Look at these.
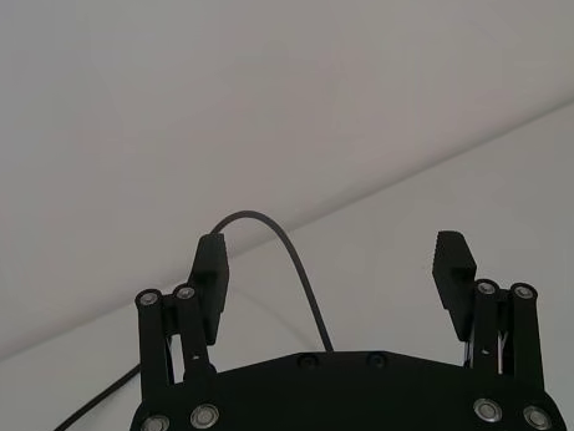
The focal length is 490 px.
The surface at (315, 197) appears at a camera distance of fifty centimetres.
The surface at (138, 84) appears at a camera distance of thirty-nine centimetres.
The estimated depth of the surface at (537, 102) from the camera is fifty-six centimetres.
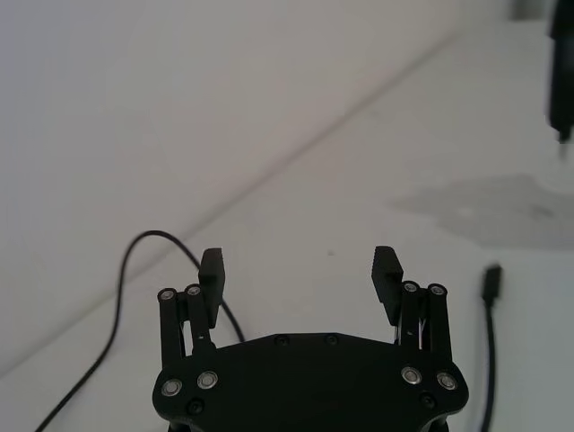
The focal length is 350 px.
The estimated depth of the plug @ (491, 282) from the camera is twenty-seven centimetres.
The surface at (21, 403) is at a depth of thirty-seven centimetres.
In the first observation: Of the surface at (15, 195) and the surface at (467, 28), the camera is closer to the surface at (15, 195).
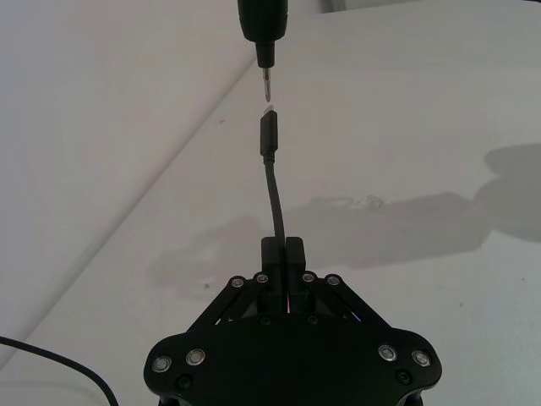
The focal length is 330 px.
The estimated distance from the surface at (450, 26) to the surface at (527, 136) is twenty-nine centimetres.
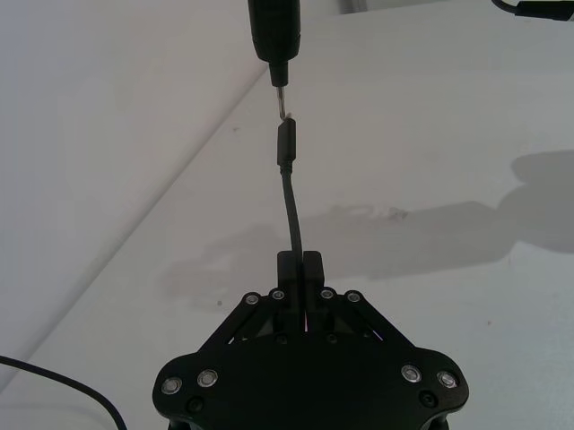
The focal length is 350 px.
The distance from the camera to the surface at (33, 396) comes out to thirty-three centimetres.
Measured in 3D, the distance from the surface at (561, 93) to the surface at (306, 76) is thirty-four centimetres.
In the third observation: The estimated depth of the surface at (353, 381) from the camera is ten centimetres.
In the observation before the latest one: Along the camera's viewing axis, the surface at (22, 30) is thirty-one centimetres out.
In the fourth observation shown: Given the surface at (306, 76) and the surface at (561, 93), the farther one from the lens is the surface at (306, 76).
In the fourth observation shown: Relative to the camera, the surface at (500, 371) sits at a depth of twenty-three centimetres.
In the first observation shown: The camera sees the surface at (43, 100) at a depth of thirty-seven centimetres.
